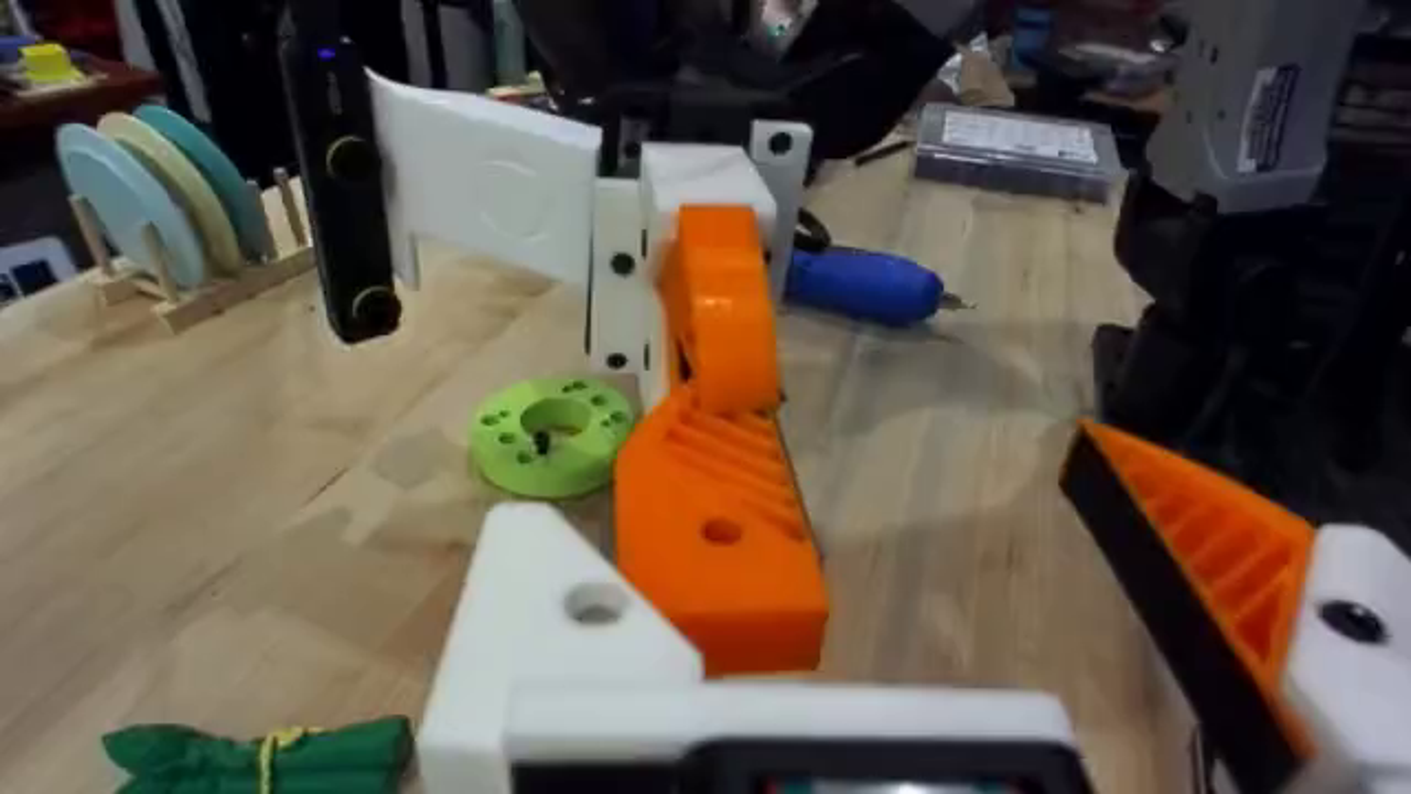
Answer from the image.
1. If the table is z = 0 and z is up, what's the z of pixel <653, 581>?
It's 0.179 meters up.
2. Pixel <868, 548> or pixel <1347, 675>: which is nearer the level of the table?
It's pixel <868, 548>.
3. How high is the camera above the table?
It's 0.286 meters up.
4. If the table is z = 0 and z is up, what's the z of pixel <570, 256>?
It's 0.162 meters up.
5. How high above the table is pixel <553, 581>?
Its height is 0.203 meters.
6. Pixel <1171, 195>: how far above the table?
It's 0.144 meters up.
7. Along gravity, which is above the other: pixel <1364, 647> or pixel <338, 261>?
It's pixel <1364, 647>.
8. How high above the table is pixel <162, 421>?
Its height is 0.000 meters.
